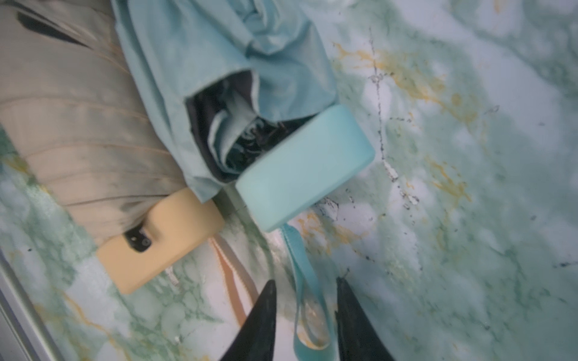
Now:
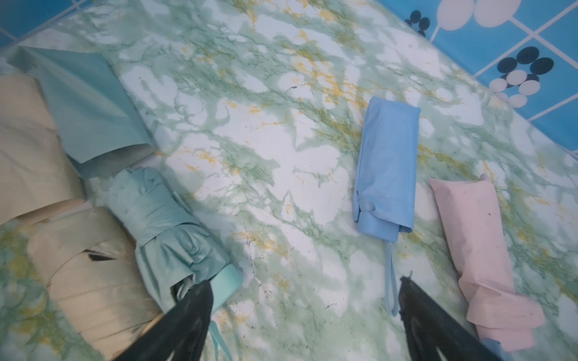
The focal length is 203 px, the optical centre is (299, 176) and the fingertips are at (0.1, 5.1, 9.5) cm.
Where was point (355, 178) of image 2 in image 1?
out of view
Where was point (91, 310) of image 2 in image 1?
[34, 143]
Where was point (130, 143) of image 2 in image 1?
out of view
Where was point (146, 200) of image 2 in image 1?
out of view
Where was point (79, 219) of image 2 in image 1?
out of view
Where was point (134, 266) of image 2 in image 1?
[131, 77]
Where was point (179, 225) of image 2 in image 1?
out of view
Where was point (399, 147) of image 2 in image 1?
out of view
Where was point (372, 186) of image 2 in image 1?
out of view
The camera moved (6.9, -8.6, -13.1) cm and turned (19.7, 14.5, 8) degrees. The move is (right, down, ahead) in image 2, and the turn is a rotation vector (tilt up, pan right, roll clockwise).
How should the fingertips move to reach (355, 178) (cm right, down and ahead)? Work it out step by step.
Match in image 1: out of view, so can't triangulate
Depth ≈ 27.4 cm
Right of the camera = (x - centre x) · depth / focal length = (355 - 299) · 27.4 / 203 = 7.6 cm
Down from the camera = (y - centre y) · depth / focal length = (178 - 176) · 27.4 / 203 = 0.3 cm
Offset = (right, down, depth) - fingertips = (7.6, 0.3, 27.4) - (0.1, 5.1, 9.5) = (7.5, -4.8, 17.9) cm
Between the fingers? no
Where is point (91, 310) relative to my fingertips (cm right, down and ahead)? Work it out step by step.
Match in image 1: (34, 143)
Lens distortion: small
With the camera's turn undone = (34, 143) rotated by (-19.7, -14.5, -8) degrees = (-200, 282)
Shift in x = -200 - 91 = -291 px
Pixels from centre = -200 - 299 = -499 px
Depth = (focal length · move right - pixels from centre · move ahead) / shift = (203 · 6.9 - (-499) · (-13.1)) / (-291) = (1400.7 - 6536.9) / (-291) = -5136.2 / (-291) = 17.7 cm
Right of the camera ≈ -18.3 cm
Down from the camera ≈ 10.9 cm
Offset = (right, down, depth) - fingertips = (-18.3, 10.9, 17.7) - (0.1, 5.1, 9.5) = (-18.4, 5.8, 8.2) cm
Between the fingers? no
